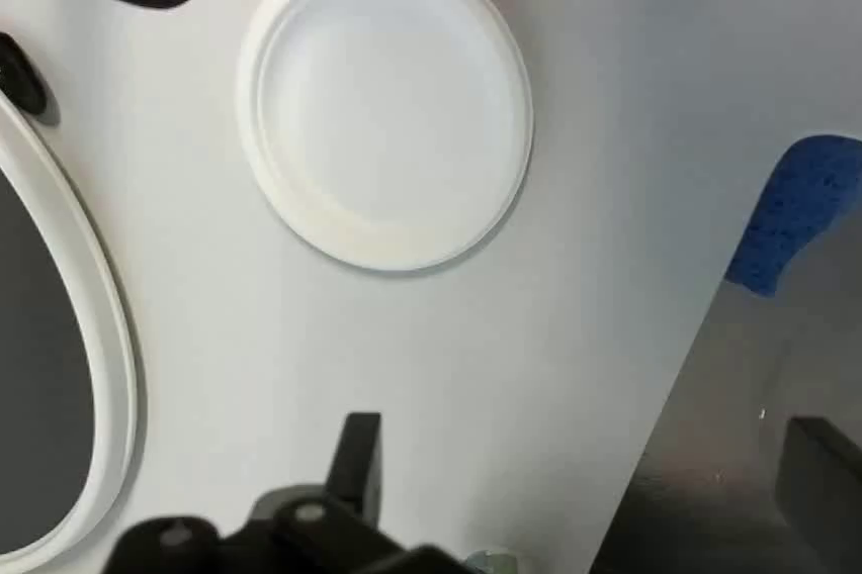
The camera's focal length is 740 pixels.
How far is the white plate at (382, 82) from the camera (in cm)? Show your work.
Physical size ≈ 15.0 cm
Edges: (241, 135), (531, 135)
Size in pixels = 531 - 241 = 290 px
Depth = focal length × physical size / size in pixels = 740 × 15.0 / 290 = 38.3 cm
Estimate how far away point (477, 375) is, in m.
0.424
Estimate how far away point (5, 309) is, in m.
0.464
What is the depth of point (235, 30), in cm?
37.4
